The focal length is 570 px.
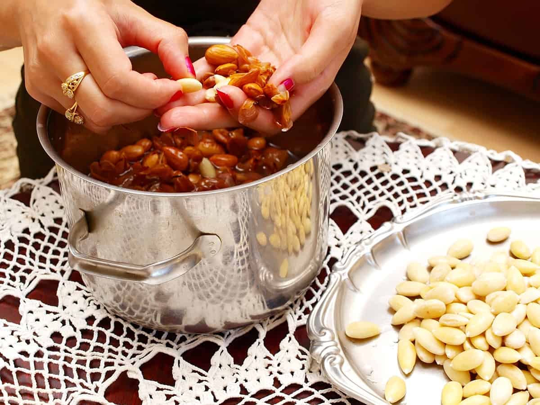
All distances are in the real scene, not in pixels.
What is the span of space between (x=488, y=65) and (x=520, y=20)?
129 mm

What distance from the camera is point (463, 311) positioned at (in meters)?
0.44

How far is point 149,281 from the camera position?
0.37 meters

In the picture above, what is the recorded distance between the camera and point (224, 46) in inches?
19.9

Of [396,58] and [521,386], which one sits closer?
[521,386]

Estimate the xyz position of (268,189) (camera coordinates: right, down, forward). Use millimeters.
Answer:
(-1, -9, 379)

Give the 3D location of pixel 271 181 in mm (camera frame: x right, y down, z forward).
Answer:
(1, -14, 375)

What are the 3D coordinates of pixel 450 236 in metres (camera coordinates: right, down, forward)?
(0.17, 0.03, 0.53)

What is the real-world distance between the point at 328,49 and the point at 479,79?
1.19 m

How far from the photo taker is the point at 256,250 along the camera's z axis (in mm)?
409

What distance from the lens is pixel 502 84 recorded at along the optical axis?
1.30 meters

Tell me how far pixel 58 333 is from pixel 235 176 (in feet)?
0.66

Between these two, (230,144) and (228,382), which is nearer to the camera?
(228,382)

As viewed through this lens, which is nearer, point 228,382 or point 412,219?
point 228,382

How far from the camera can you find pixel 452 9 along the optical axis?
4.19 ft

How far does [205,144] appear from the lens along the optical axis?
1.80ft

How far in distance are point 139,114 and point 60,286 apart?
183 millimetres

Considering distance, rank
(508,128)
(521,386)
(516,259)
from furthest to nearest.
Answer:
(508,128) > (516,259) > (521,386)

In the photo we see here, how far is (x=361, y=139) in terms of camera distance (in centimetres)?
67

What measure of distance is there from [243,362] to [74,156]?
25 cm

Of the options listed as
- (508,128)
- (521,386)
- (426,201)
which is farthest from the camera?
(508,128)

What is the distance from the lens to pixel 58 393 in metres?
0.43

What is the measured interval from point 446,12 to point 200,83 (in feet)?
3.28
